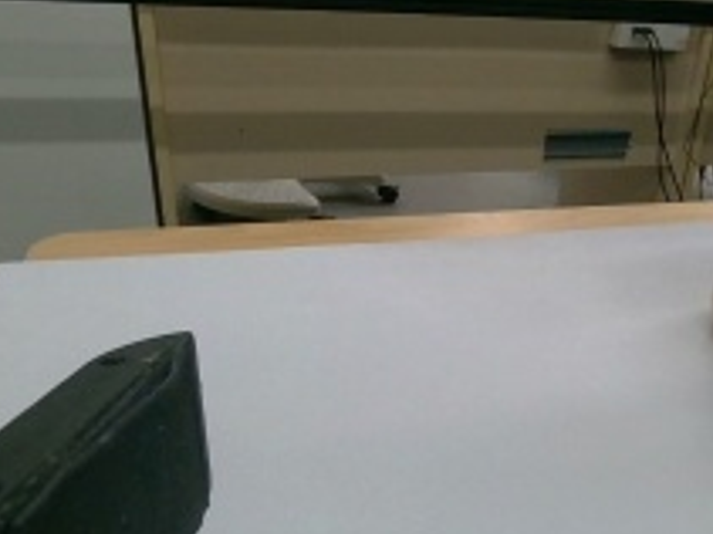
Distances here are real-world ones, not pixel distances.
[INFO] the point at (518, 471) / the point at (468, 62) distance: 134.5 cm.
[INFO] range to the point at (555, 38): 150.7 cm.
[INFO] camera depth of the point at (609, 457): 26.3 cm.
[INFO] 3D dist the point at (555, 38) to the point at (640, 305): 126.0 cm.
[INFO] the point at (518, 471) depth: 25.8 cm.
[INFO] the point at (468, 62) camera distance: 150.0 cm.
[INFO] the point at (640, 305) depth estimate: 37.8 cm.
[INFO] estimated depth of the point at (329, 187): 234.2 cm.
